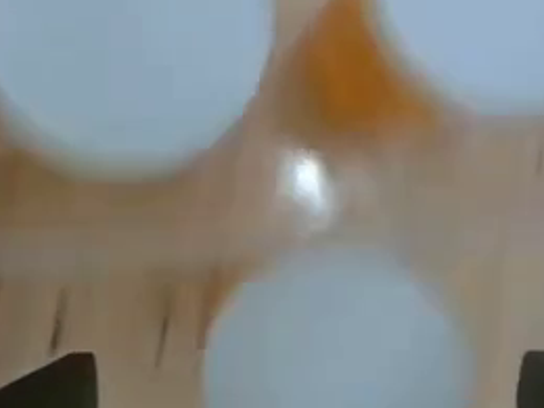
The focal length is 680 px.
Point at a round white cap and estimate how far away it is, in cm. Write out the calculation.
Pixel: (337, 352)
Edges: (206, 381), (469, 381)
Apparent size = 469 - 206 = 263 px
True size ≈ 4.4 cm
Depth = focal length · true size / apparent size = 680 · 4.4 / 263 = 11.4 cm
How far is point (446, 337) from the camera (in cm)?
11.2
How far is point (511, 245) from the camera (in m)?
0.182
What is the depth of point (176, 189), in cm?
17.1
